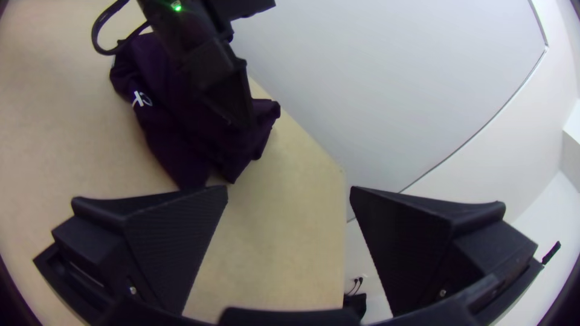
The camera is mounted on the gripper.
If you measured from the camera, would the surface at x=217, y=294 or the surface at x=123, y=55 be closer? Tell me briefly. -> Going with the surface at x=217, y=294.
Find which of the surface at x=190, y=140 and the surface at x=346, y=281 lies farther from the camera. Tell me briefly. -> The surface at x=346, y=281 is the more distant one.
am i right that the surface at x=179, y=135 is further from camera than the surface at x=463, y=87
Yes or no? -> No
